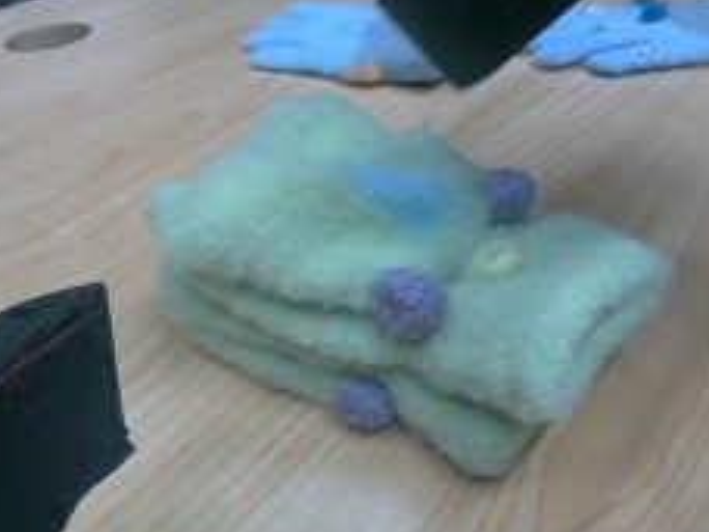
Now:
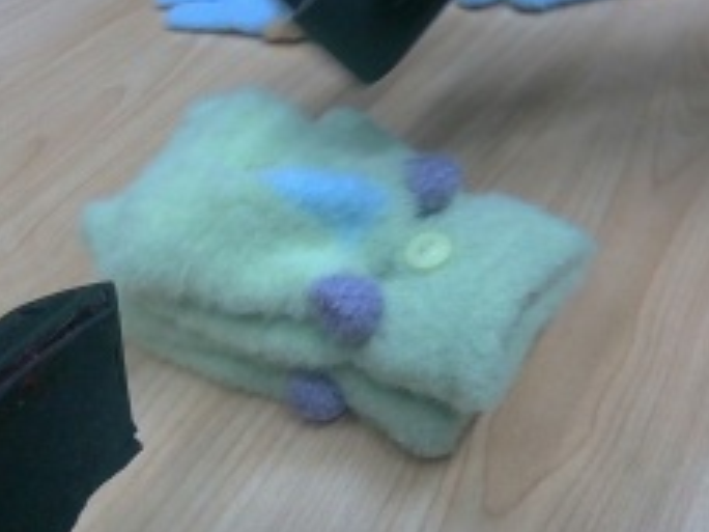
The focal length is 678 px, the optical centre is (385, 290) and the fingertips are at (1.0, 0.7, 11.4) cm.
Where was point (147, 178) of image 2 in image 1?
[220, 162]
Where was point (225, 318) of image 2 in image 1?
[281, 305]
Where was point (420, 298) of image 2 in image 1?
[486, 301]
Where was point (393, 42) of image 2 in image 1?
[489, 44]
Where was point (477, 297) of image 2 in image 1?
[548, 302]
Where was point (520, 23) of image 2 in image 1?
[595, 84]
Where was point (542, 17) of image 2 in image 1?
[617, 80]
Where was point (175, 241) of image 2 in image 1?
[242, 219]
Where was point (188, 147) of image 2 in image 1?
[263, 140]
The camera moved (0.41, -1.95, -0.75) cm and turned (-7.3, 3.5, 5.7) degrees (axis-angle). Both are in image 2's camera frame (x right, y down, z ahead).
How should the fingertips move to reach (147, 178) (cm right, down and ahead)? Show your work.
Match in image 1: (220, 162)
Lens distortion: small
Without the rotation = (220, 162) rotated by (7.3, -3.5, -5.7) degrees = (152, 87)
Shift in y = 87 - 178 = -91 px
Pixels from centre = 87 - 290 = -203 px
Depth = (focal length * move down - pixels from centre * move ahead) / shift = (678 * (-1.95) - (-203) * (-0.75)) / (-91) = (-1322.1 - 152.25) / (-91) = -1474.35 / (-91) = 16.2 cm
Right of the camera = (x - centre x) * depth / focal length = (147 - 385) * 16.2 / 678 = -5.7 cm
Down from the camera = (y - centre y) * depth / focal length = (178 - 290) * 16.2 / 678 = -2.7 cm
Offset = (right, down, depth) - fingertips = (-5.7, -2.7, 16.2) - (1.0, 0.7, 11.4) = (-6.7, -3.4, 4.8) cm
Between the fingers? no
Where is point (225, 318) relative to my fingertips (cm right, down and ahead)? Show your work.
Match in image 1: (281, 305)
Lens distortion: small
Without the rotation = (281, 305) rotated by (7.3, -3.5, -5.7) degrees = (235, 231)
Shift in y = 231 - 318 = -87 px
Pixels from centre = 231 - 290 = -59 px
Depth = (focal length * move down - pixels from centre * move ahead) / shift = (678 * (-1.95) - (-59) * (-0.75)) / (-87) = (-1322.1 - 44.25) / (-87) = -1366.35 / (-87) = 15.7 cm
Right of the camera = (x - centre x) * depth / focal length = (225 - 385) * 15.7 / 678 = -3.7 cm
Down from the camera = (y - centre y) * depth / focal length = (318 - 290) * 15.7 / 678 = 0.6 cm
Offset = (right, down, depth) - fingertips = (-3.7, 0.6, 15.7) - (1.0, 0.7, 11.4) = (-4.7, -0.1, 4.3) cm
Between the fingers? no
